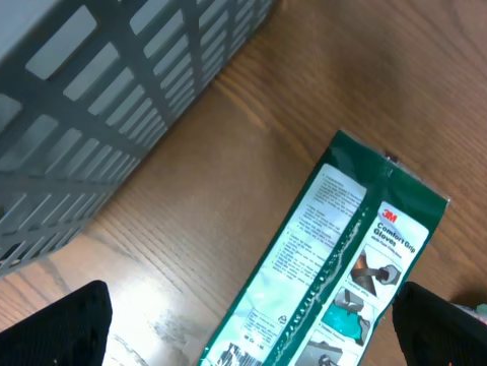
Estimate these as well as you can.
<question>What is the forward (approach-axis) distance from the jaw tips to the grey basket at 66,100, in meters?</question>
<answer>0.054</answer>
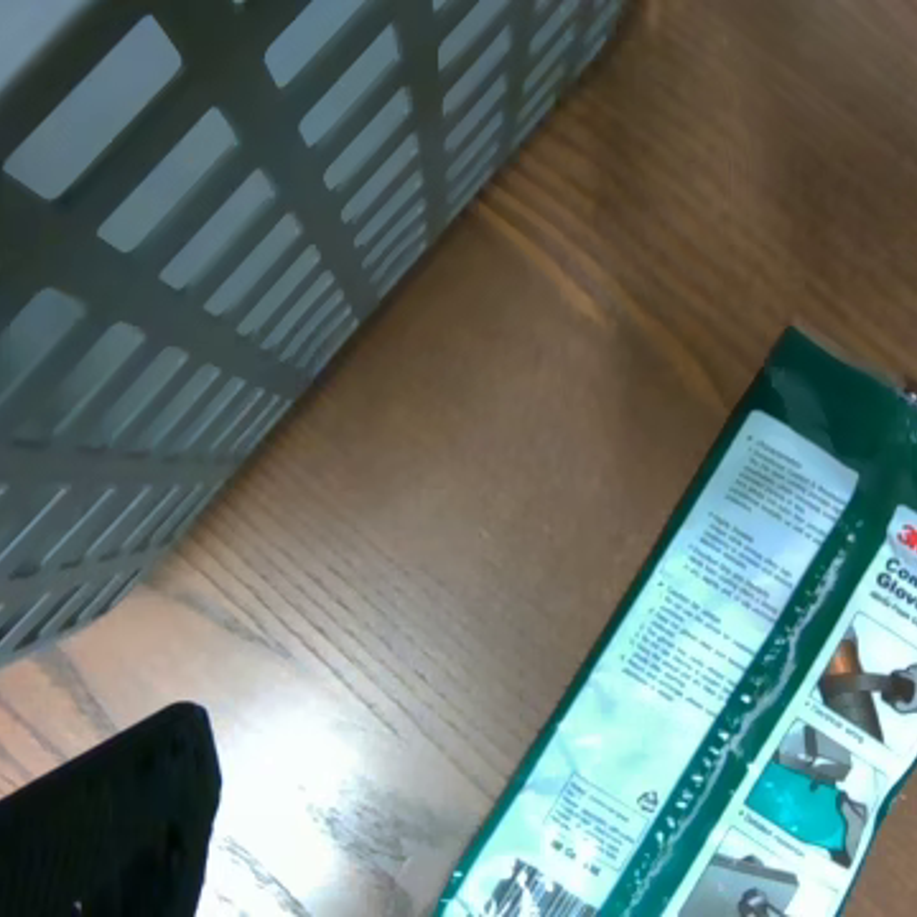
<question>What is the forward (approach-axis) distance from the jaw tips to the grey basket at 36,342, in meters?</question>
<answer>0.050</answer>
